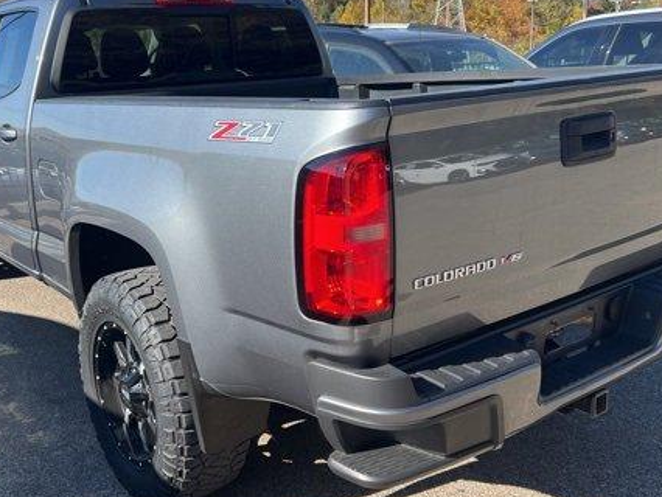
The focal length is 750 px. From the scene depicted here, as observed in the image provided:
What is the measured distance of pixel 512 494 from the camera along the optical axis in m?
2.99

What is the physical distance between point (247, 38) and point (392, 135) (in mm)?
2374

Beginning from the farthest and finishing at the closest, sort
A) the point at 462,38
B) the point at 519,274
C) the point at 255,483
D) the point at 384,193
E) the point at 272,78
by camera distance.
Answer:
the point at 462,38, the point at 272,78, the point at 255,483, the point at 519,274, the point at 384,193

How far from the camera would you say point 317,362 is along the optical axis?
2074mm

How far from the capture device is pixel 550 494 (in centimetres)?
299

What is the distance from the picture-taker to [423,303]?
2.11 m

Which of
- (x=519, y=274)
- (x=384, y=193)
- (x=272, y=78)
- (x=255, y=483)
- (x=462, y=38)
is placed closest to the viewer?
(x=384, y=193)

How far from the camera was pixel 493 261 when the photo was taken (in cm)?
225

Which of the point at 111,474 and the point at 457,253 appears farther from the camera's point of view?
the point at 111,474

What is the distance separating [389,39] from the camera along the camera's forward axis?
7.28m

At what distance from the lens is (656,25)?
6.83 meters

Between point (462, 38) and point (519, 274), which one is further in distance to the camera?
point (462, 38)

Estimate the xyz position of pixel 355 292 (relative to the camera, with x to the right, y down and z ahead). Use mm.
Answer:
(62, 116, 1997)

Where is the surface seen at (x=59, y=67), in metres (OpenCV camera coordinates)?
(-1.27, -0.85, 3.41)

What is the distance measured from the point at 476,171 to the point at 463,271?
28 centimetres

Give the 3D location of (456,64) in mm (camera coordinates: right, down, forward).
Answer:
(1238, -1830, 7499)

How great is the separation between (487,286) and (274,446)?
146cm

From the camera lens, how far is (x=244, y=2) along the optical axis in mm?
4002

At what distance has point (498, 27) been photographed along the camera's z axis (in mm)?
61306

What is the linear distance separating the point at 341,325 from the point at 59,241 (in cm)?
179

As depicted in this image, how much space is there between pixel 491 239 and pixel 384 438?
65 cm

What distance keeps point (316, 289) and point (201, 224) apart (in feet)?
1.53

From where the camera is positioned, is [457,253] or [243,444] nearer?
[457,253]
